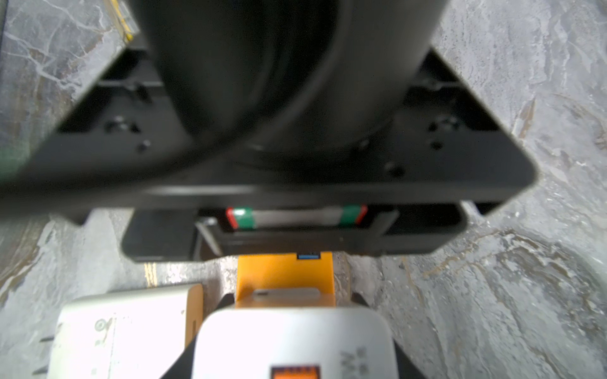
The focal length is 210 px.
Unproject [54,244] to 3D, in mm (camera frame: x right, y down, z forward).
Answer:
(-143, 32, 126)

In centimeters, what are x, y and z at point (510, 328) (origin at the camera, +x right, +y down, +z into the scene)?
(14.2, 8.8, 14.0)

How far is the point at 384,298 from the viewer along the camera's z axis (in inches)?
5.38

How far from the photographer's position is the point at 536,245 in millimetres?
158

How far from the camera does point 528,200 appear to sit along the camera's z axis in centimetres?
16.7

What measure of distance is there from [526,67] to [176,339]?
13.76 inches

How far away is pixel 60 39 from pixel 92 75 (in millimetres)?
45

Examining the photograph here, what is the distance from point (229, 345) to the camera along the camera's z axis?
0.164ft

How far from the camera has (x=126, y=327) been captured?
0.100 meters

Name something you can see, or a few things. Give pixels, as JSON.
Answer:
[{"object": "white plug", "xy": [292, 335]}]

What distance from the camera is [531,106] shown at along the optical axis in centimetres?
19.4

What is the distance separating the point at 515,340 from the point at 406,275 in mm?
79

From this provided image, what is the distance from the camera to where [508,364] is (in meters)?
0.134

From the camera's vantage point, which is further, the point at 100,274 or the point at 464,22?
the point at 464,22

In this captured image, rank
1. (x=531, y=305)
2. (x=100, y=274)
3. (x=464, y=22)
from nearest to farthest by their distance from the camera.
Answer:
1. (x=100, y=274)
2. (x=531, y=305)
3. (x=464, y=22)

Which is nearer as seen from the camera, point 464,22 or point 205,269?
point 205,269

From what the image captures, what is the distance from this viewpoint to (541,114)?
19.2cm
